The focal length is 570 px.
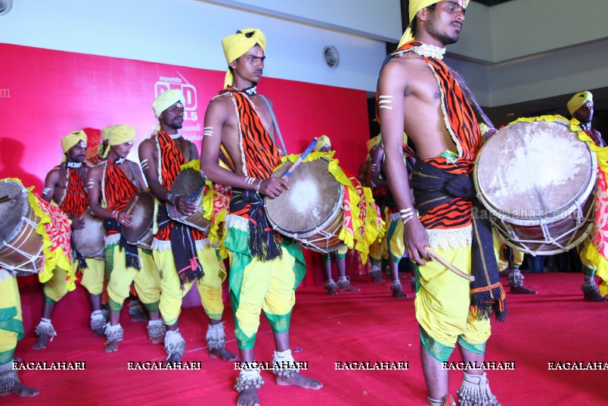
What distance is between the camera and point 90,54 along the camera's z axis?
638 centimetres

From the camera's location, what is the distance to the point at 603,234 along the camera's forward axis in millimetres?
2287

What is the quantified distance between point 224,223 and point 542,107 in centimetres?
1053

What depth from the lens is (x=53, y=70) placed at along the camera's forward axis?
6064 millimetres

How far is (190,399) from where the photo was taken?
3.57 metres

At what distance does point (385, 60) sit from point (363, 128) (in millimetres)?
7007

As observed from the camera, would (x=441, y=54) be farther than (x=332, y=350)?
No

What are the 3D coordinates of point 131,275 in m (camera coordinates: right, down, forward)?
(-1.60, 0.67, 5.26)

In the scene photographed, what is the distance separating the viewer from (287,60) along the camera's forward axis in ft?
28.0

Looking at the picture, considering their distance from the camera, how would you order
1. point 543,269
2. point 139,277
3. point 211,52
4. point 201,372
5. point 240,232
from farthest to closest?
point 543,269 → point 211,52 → point 139,277 → point 201,372 → point 240,232

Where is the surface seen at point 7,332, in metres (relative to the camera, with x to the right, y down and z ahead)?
(-1.97, 0.86, 3.76)

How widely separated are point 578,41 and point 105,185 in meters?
8.68

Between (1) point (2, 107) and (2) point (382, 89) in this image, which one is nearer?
(2) point (382, 89)

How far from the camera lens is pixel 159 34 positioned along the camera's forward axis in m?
7.05

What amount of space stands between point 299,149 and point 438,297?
6.25m

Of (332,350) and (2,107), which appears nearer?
(332,350)

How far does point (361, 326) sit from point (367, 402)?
1944mm

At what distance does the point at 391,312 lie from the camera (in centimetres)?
578

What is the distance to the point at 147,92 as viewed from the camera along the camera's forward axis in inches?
269

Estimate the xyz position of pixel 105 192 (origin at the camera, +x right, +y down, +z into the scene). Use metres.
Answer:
(-1.93, -0.10, 5.50)

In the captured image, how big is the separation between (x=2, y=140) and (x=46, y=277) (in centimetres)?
258

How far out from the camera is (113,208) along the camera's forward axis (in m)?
5.37

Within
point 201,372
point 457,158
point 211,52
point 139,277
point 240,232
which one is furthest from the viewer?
point 211,52
